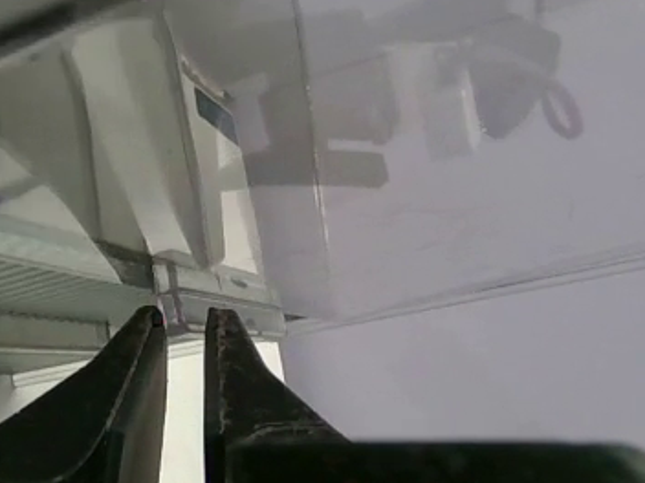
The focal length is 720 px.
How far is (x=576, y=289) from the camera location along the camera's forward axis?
2.403 feet

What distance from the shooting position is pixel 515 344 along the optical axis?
0.738 meters

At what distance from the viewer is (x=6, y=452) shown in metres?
0.071

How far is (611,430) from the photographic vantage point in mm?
708

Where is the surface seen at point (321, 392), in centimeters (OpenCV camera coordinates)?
(-0.3, 16.1, 77.8)

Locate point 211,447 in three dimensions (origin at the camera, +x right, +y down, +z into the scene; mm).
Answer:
(-13, 24, 84)

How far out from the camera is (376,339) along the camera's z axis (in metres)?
0.772

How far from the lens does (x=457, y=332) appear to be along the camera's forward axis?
75.4 centimetres

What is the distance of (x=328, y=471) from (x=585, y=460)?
1.2 centimetres

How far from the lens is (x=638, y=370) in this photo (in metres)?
0.710

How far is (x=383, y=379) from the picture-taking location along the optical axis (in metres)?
0.764

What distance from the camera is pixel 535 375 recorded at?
73.0 cm

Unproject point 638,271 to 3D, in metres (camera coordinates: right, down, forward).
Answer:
(0.292, 0.028, 0.723)
